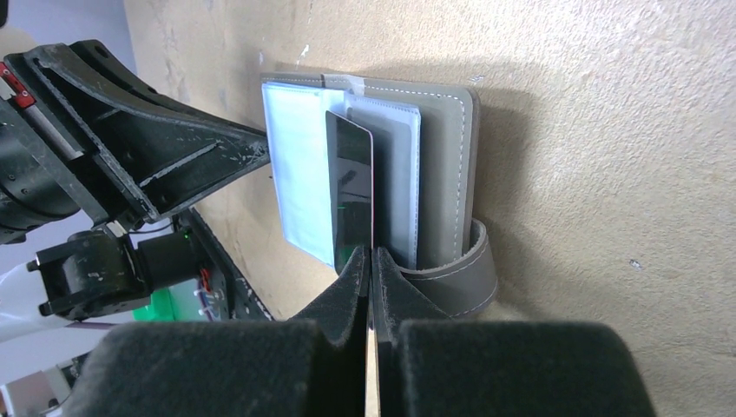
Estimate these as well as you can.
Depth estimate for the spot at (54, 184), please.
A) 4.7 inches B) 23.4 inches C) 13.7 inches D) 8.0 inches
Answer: D
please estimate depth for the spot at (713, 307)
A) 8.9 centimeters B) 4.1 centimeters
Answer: A
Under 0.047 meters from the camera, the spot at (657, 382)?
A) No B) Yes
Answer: A
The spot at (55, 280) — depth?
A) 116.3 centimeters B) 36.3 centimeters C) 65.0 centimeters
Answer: B
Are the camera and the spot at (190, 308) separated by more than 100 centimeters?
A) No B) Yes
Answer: A
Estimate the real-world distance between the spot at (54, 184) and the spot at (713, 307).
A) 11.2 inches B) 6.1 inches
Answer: A
